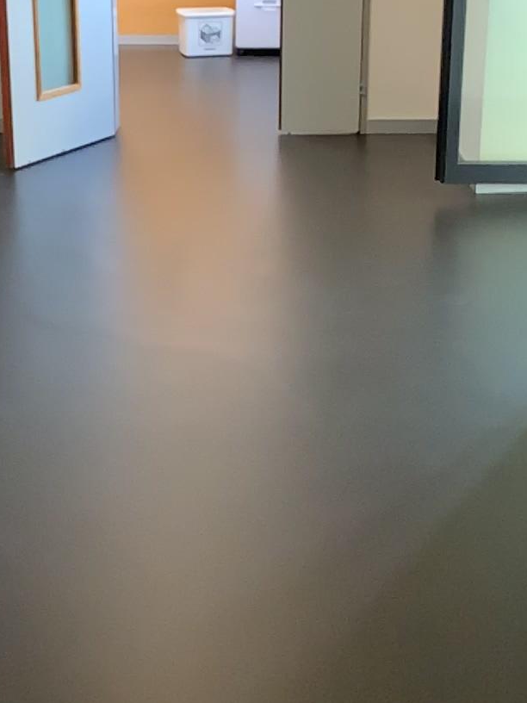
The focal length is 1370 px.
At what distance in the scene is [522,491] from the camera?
3422 millimetres

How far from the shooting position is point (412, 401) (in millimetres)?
3940

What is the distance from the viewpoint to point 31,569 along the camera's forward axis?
3049 millimetres

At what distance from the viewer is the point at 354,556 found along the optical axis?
3114 millimetres

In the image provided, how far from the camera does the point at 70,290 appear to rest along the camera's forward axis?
4867 mm

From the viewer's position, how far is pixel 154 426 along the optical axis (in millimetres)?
3767

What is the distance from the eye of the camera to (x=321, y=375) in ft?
13.5
